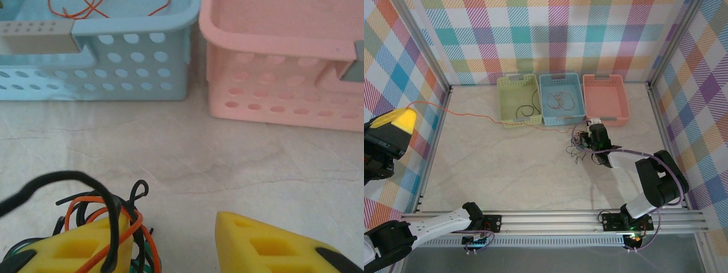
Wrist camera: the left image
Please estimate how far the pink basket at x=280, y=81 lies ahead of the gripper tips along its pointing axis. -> 6 centimetres
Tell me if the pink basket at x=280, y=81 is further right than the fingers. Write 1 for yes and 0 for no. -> 1
